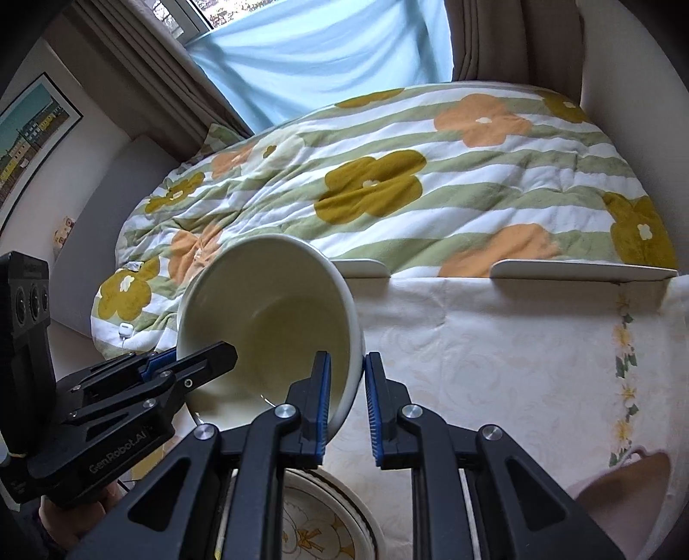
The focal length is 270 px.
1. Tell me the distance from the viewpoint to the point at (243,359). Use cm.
16.5 cm.
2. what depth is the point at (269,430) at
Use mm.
68 mm.
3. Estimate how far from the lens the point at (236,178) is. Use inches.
31.7 in.
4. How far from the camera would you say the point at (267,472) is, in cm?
5.3 cm.
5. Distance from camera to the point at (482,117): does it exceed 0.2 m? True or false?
True.
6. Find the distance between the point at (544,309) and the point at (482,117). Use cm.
66.9 cm.
